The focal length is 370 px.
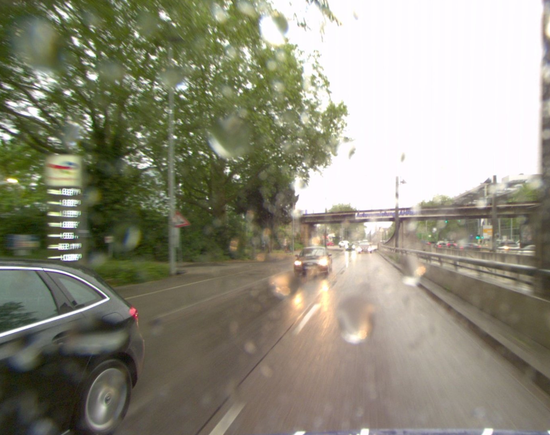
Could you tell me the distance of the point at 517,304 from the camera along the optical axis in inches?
182

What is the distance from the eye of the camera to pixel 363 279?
15.6 meters

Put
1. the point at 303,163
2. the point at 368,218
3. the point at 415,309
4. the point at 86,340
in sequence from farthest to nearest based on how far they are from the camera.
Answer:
the point at 368,218, the point at 303,163, the point at 415,309, the point at 86,340

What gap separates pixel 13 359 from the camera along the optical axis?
270 cm

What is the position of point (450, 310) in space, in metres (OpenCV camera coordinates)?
(3.86, 2.03, 7.29)

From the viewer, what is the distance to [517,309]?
462 centimetres

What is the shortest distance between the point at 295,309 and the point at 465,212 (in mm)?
45416

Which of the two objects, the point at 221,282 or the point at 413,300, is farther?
the point at 221,282

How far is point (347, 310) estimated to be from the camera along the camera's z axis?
858cm

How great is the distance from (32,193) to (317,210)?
127 feet

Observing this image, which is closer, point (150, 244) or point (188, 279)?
point (188, 279)

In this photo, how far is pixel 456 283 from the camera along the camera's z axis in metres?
8.14

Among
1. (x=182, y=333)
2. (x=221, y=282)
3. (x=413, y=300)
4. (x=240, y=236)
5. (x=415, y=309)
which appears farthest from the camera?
(x=240, y=236)

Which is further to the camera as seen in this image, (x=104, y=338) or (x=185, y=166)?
(x=185, y=166)

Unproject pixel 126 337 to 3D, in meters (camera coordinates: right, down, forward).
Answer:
(-1.28, 1.10, 3.68)

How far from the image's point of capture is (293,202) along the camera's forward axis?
4609 cm

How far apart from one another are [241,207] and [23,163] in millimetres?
17989

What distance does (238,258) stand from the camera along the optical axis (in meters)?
32.0

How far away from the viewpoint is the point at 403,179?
27.7m

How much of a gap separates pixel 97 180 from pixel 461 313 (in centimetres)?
2611

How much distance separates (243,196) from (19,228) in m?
17.5

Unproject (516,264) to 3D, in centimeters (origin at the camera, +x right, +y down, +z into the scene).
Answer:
(1601, 306, 2117)

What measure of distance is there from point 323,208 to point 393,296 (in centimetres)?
5564
